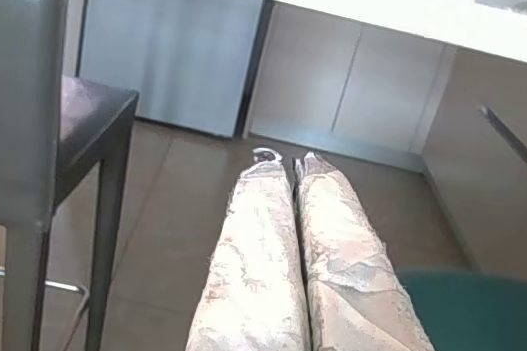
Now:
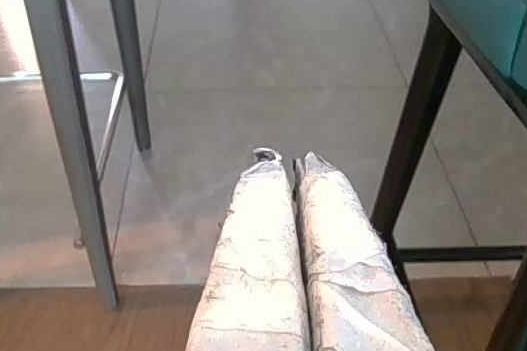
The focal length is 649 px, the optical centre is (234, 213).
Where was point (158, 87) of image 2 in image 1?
[121, 294]
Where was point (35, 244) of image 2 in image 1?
out of view
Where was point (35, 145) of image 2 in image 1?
out of view
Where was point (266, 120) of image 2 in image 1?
out of view
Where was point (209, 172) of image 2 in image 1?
out of view
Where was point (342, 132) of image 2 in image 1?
out of view
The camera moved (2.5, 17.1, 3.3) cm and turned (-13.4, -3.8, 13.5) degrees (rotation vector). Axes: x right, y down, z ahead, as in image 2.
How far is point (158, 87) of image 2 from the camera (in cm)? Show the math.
In image 1: (121, 294)
Lens distortion: small
Corrected for the turn = (121, 294) rotated by (13.4, 3.8, -13.5) degrees = (169, 162)
Shift in y = 162 - 87 = 75 px
Pixels from centre = 162 - 213 = -51 px
Depth = (focal length * move down - pixels from centre * move ahead) / shift = (649 * 17.1 - (-51) * 3.3) / 75 = (11097.9 - (-168.3)) / 75 = 11266.2 / 75 = 150.2 cm
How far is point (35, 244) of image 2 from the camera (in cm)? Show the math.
In image 1: out of view, so can't triangulate
Depth by eye: about 109.1 cm
